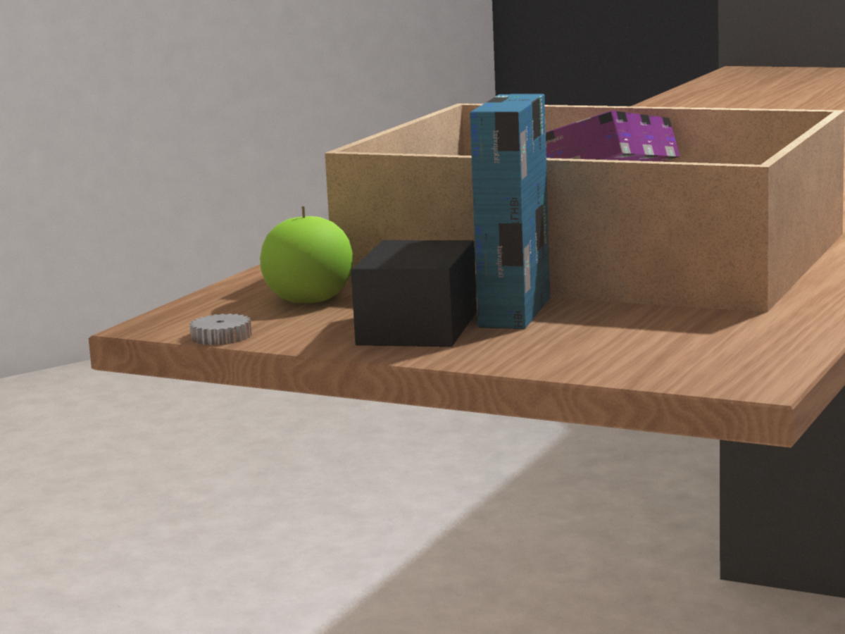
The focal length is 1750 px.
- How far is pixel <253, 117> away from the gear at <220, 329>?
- approximately 3.61 meters
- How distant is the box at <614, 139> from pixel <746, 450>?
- approximately 1.66 meters
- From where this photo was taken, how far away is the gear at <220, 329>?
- approximately 1.41 meters
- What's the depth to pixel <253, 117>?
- approximately 4.96 meters
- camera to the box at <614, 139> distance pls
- approximately 1.55 meters
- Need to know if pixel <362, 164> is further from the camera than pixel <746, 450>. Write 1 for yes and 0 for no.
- 0
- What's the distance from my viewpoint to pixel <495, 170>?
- approximately 1.39 meters
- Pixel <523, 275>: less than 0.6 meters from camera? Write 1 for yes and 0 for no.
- 0
